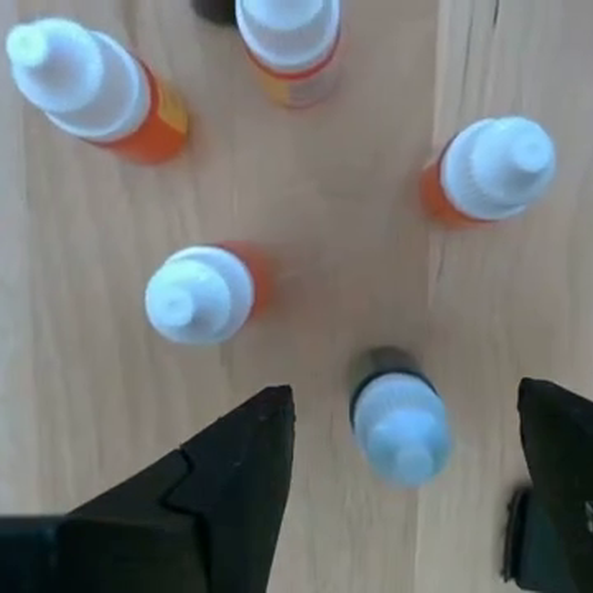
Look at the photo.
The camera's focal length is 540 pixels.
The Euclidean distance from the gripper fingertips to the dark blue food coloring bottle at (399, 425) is 1.7 centimeters.
